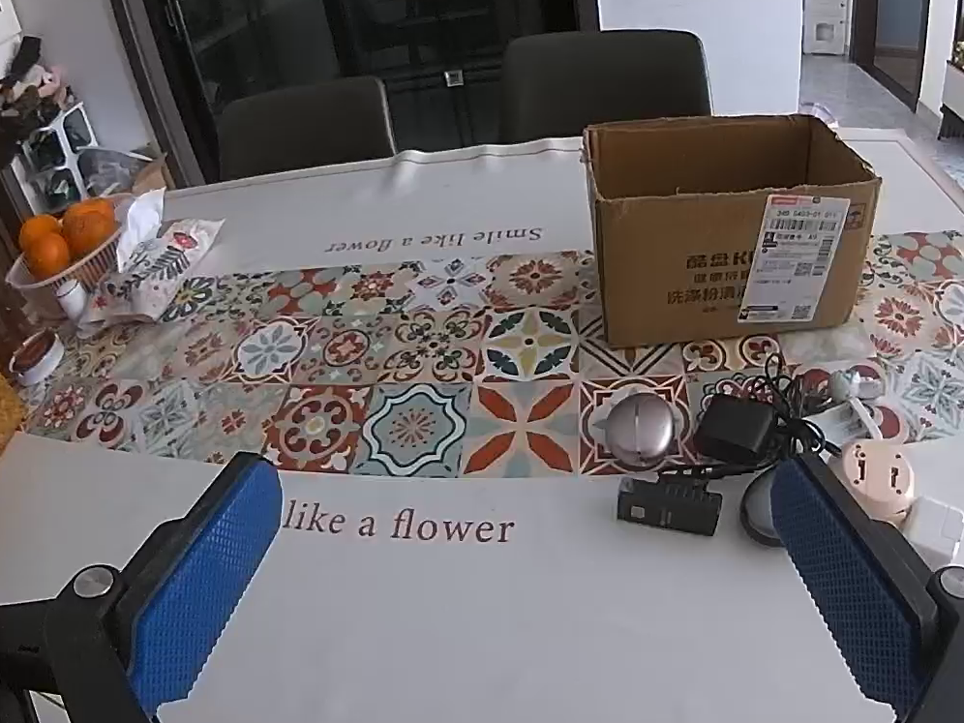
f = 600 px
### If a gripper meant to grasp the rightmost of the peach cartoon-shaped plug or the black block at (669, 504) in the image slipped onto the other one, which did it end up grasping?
The black block

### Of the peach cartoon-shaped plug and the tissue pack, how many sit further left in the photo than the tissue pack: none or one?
None

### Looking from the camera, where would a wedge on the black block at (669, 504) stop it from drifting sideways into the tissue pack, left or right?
Left

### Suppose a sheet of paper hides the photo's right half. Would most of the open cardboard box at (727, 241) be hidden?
Yes

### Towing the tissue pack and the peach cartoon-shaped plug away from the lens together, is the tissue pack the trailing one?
No

